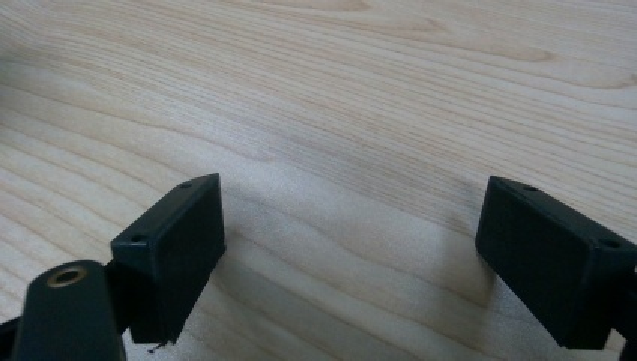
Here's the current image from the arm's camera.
<question>Camera-to-spot at pixel (x=559, y=178) range?</question>
<answer>Depth: 112mm.</answer>
<question>Depth reading at the spot at pixel (x=576, y=57)?</question>
<answer>The depth is 138mm.</answer>
<question>Of the spot at pixel (x=120, y=203) and the spot at pixel (x=502, y=200), which has the smaller depth?</question>
<answer>The spot at pixel (x=502, y=200).</answer>
<question>Which would the camera see as farther away: the spot at pixel (x=191, y=304) or the spot at pixel (x=513, y=119)?</question>
<answer>Farther: the spot at pixel (x=513, y=119)</answer>
